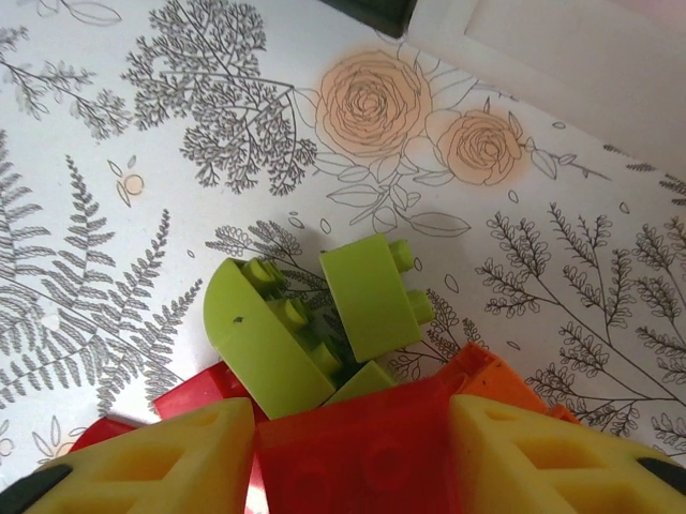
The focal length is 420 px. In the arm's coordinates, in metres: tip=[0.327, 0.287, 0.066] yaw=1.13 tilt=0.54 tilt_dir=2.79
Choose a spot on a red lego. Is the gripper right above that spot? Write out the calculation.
Red lego: pixel (353, 466)
Spot straight below the gripper: (351, 416)
Gap right in the picture ≈ 0.000 m
Gap up in the picture ≈ -0.010 m
Picture right, in the arm's axes = (cos(yaw), sin(yaw)) = (cos(1.13), sin(1.13)) = (0.427, 0.904)
Picture up, in the arm's axes = (-sin(yaw), cos(yaw)) = (-0.904, 0.427)
Move = gap right × picture right + gap up × picture up = 0.000 × (0.427, 0.904) + (-0.010) × (-0.904, 0.427) = (0.009, -0.004) m
Goal = tip + move = (0.327, 0.287) + (0.009, -0.004) = (0.336, 0.283) m
Distance to move = √(0.009² + (-0.004)²) = 0.010 m
Lined up (within 0.02 m)? 0.010 < 0.02, so yes
